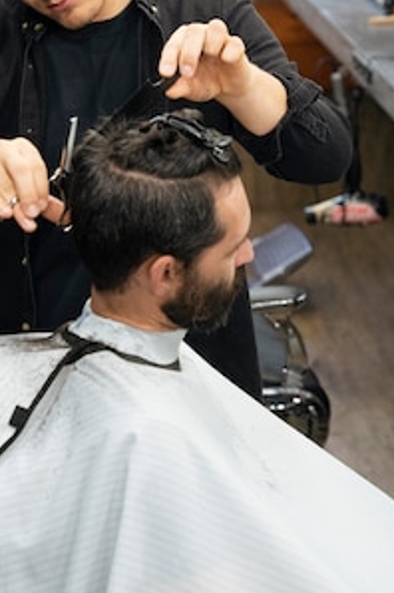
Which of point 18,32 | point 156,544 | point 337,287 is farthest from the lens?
point 337,287

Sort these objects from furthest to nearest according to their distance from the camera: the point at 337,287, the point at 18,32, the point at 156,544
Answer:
the point at 337,287 → the point at 18,32 → the point at 156,544

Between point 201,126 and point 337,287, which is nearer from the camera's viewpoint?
point 201,126

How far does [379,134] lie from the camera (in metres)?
5.53

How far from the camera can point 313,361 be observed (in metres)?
4.47

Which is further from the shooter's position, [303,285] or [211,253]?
[303,285]

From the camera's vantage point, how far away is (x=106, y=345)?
210 cm

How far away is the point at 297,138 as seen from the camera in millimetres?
2217

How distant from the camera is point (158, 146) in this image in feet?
6.54

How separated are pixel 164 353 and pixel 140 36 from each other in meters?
0.43

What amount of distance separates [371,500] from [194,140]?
1.64 feet

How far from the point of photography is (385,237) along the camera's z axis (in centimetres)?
535

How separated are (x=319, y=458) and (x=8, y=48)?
637 mm

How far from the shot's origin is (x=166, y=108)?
219 cm

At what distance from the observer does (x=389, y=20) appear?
4.40 m

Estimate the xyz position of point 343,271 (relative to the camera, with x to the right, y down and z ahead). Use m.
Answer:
(0.41, -0.07, 5.08)

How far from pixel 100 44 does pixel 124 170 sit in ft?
1.16

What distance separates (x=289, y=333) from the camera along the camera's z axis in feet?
12.7

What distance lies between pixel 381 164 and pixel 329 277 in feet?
2.22

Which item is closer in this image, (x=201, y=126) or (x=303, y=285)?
(x=201, y=126)

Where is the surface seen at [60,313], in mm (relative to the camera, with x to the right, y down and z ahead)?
(-170, 21, 2270)

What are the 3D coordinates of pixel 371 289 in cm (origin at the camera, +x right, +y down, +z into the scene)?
(47, -2, 494)

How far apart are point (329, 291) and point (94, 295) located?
9.37ft
